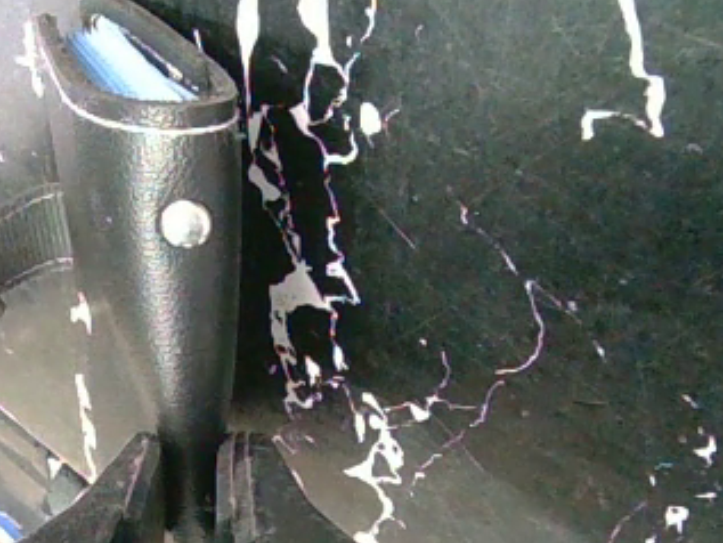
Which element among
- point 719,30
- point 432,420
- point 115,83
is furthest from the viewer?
point 432,420

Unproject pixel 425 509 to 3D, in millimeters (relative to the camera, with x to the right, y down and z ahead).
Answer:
(12, 44, 167)

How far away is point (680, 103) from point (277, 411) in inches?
4.08

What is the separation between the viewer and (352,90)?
0.139 meters

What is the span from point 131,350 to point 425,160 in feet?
0.169

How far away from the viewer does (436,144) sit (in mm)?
133

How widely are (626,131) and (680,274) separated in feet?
0.063

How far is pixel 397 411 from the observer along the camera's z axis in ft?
0.527

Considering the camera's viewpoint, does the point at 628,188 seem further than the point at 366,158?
No

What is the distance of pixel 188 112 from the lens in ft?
0.369

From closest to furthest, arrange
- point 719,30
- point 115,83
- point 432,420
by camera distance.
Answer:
point 719,30, point 115,83, point 432,420

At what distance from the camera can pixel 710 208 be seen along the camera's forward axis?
4.42 inches

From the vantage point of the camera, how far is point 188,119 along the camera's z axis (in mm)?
112

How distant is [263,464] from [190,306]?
25mm

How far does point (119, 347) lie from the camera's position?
13.5 cm

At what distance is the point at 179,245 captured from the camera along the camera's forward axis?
0.118 metres

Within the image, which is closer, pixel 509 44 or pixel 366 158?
pixel 509 44

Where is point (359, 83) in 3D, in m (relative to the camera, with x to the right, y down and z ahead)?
(-0.001, -0.028, 0.138)

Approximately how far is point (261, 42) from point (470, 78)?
3.9cm

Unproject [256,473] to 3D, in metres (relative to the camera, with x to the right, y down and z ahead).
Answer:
(-0.014, 0.027, 0.120)

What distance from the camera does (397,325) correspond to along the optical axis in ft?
0.500

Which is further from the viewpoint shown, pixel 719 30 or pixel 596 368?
pixel 596 368

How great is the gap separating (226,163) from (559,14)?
44mm
